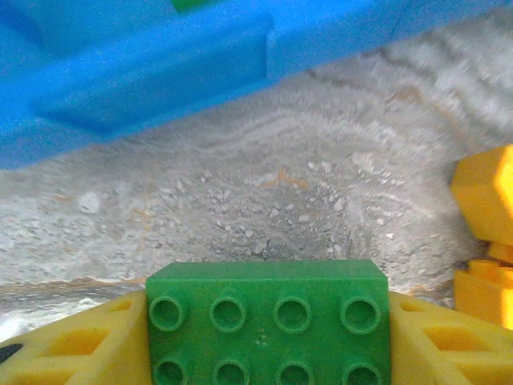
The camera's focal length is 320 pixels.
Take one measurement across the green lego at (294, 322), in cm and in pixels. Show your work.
Real span ~ 6.2 cm
Edge pixels: (148, 322), (389, 322)
Span in the image = 389 - 148 = 241 px
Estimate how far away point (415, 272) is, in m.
0.13
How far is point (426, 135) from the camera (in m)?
0.13
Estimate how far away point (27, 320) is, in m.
0.15
